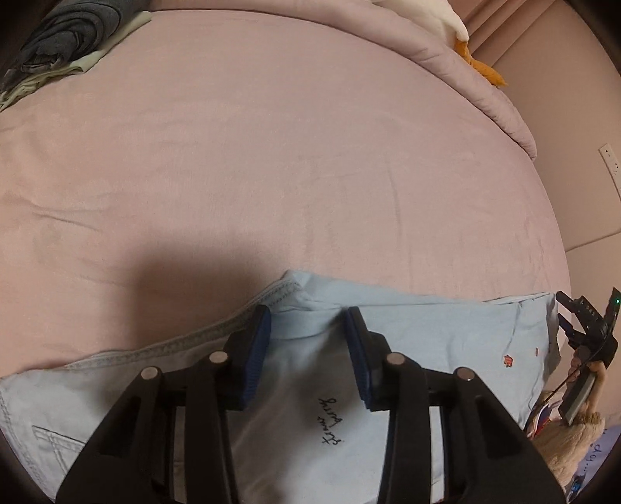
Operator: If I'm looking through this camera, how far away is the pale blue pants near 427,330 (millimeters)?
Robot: 140 mm
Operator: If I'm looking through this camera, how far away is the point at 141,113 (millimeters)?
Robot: 121 mm
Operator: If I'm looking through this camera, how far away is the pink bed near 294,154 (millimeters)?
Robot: 151 mm
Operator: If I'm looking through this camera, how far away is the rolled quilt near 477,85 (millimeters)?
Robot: 369 mm
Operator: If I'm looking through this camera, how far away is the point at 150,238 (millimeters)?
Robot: 104 mm
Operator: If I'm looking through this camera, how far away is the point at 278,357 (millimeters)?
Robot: 104 mm
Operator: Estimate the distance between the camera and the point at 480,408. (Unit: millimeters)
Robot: 47 mm
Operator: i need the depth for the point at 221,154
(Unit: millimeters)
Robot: 133 mm
